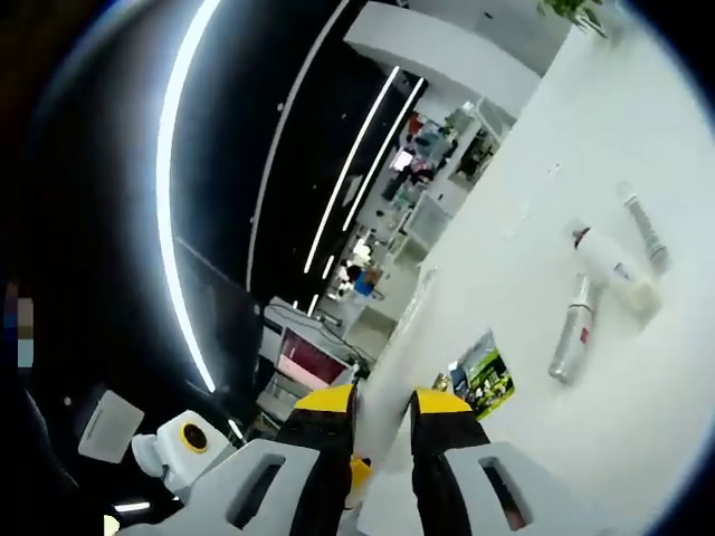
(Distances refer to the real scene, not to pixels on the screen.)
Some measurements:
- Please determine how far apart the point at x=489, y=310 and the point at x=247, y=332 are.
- 0.64 meters
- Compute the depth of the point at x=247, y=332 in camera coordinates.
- 0.62 meters
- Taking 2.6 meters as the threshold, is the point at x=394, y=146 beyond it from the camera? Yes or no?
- Yes
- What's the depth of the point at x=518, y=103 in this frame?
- 1.73 meters
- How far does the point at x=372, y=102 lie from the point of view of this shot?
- 3.82 meters
